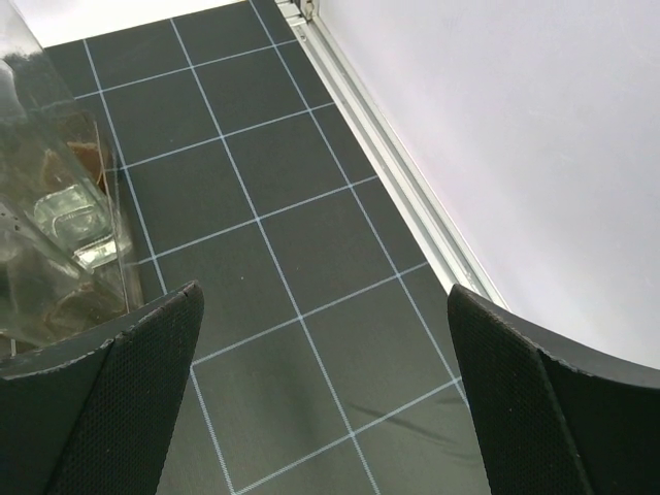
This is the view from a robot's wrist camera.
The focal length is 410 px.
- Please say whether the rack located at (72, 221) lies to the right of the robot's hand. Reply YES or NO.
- NO
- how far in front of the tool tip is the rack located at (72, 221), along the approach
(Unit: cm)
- 15.4 cm
